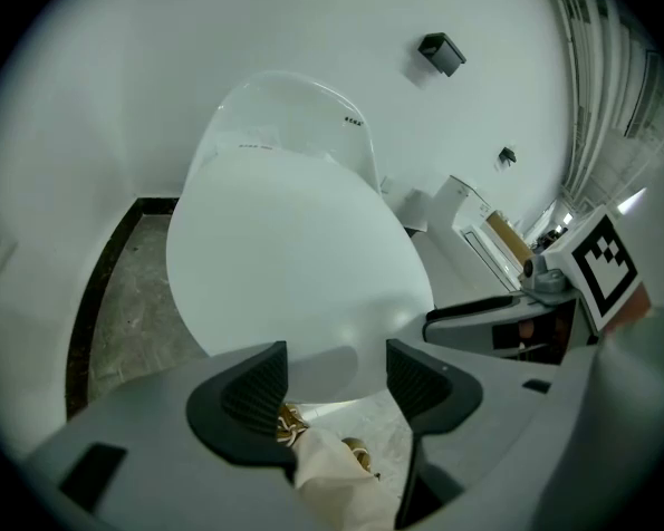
How far off is the surface at <411, 214> from whoever took this picture? Give it in centimeters. No need to be exact.

116

quick q: the surface at <258, 136> under 69 cm from the cam? Yes or no?

yes

From this vantage point, how far off is the surface at <353, 117>? Give it in centimeters. No need to be exact.

34

Depth to the surface at <471, 235>, please. Give it in centimeters. No need to be exact.

72

